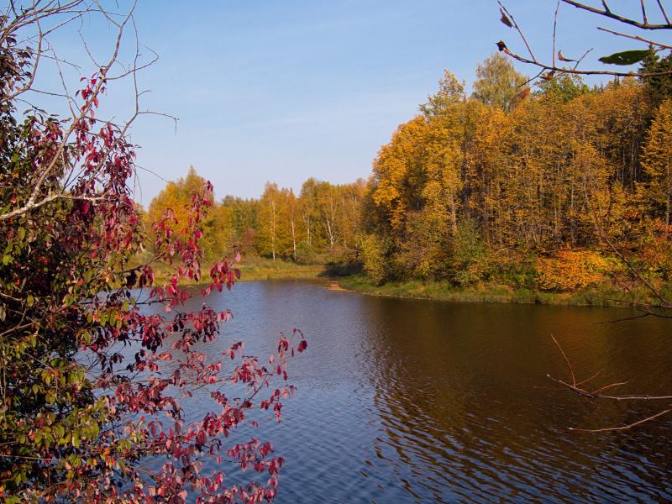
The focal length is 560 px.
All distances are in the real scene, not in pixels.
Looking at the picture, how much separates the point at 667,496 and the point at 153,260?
11.1m

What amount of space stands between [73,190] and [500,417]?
13.8 m

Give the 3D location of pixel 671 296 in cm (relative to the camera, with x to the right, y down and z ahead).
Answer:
(1723, 230, 2815)

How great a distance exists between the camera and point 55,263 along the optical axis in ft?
16.5

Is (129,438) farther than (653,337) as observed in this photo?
No

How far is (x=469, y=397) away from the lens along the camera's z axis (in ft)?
57.2

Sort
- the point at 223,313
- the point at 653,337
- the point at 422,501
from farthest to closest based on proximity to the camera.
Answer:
1. the point at 653,337
2. the point at 422,501
3. the point at 223,313

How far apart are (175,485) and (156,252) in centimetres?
215

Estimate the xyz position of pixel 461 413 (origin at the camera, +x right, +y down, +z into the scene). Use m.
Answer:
(3.66, 4.70, 16.12)

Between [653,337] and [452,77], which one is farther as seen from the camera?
[452,77]

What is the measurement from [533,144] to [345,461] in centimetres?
3250

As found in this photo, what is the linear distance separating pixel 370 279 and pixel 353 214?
3013cm

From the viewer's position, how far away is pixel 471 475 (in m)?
12.3

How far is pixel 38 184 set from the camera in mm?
3681

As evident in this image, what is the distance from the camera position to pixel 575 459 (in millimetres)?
12801

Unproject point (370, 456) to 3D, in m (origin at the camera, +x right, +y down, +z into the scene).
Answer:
(0.85, 4.97, 13.51)

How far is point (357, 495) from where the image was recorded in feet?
37.9

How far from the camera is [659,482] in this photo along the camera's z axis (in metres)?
11.4

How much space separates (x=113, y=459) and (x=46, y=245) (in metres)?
1.87

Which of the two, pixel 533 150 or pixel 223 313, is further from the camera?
pixel 533 150

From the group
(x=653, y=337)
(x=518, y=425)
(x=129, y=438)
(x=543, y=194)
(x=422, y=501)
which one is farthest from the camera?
(x=543, y=194)

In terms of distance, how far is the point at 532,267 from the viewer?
37.3 m

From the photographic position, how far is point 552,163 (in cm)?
3925
